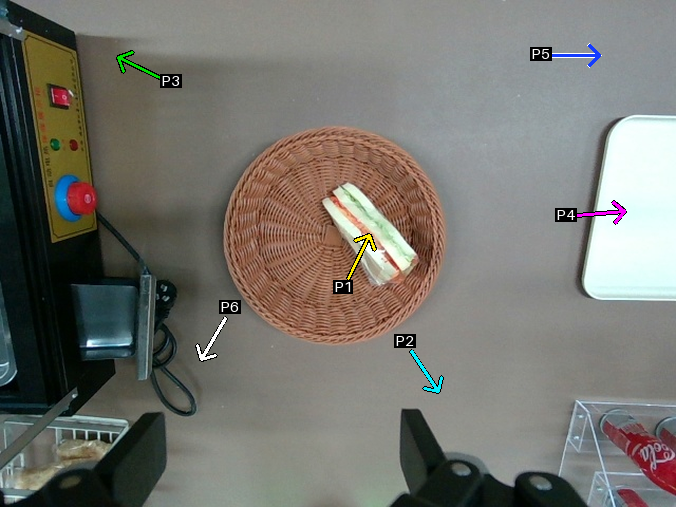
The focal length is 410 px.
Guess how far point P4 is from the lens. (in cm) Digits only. 58.5
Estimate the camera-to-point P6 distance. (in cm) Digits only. 63.8
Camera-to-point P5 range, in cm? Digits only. 53.9
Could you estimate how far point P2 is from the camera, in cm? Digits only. 65.6
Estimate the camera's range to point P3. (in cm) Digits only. 53.2
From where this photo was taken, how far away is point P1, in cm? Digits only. 49.9
